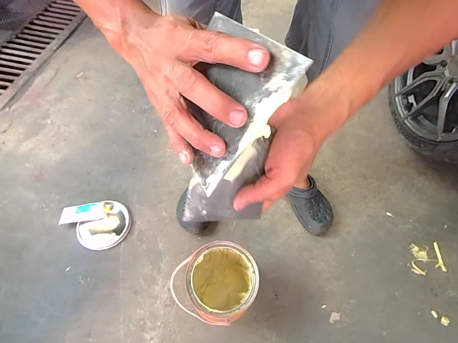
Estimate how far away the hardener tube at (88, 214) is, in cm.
79.0
